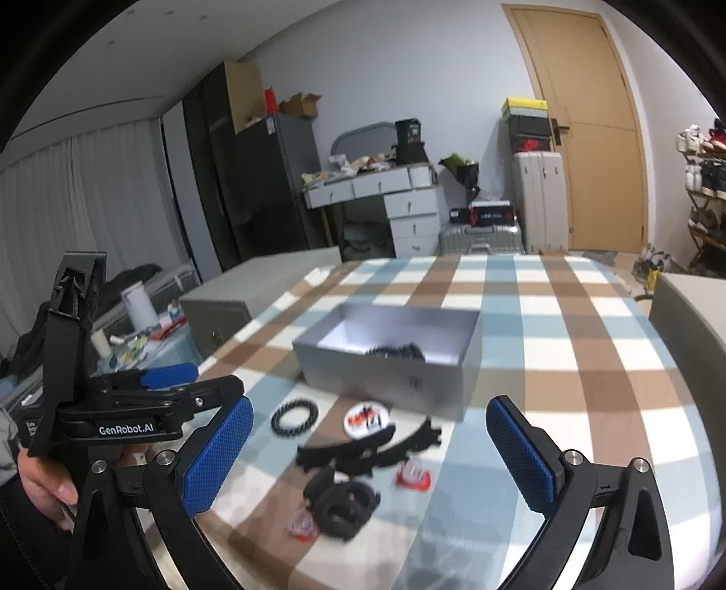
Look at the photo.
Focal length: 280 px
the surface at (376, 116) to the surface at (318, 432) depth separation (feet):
5
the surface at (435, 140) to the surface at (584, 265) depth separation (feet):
4
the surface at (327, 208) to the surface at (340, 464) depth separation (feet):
6
